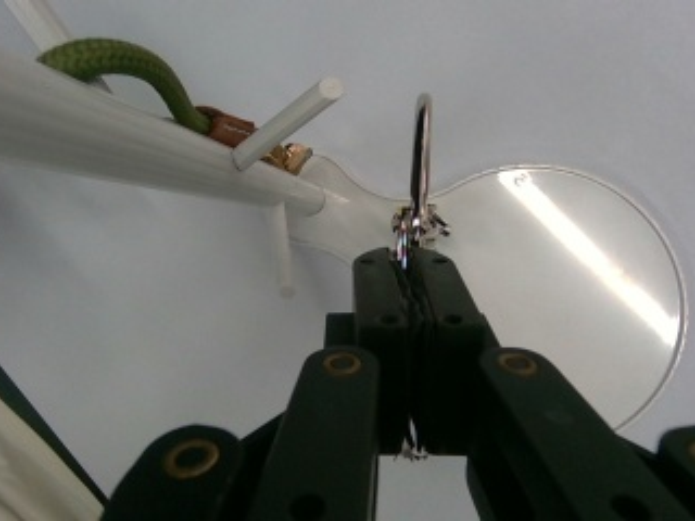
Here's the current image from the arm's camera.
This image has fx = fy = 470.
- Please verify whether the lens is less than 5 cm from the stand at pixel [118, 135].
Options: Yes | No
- No
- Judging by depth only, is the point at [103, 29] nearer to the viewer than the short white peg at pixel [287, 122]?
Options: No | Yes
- No
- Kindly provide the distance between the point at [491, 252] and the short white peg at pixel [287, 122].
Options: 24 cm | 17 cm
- 17 cm
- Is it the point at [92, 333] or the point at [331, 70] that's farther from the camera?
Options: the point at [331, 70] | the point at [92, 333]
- the point at [92, 333]
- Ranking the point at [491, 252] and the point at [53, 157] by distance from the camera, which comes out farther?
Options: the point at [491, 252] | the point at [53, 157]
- the point at [491, 252]
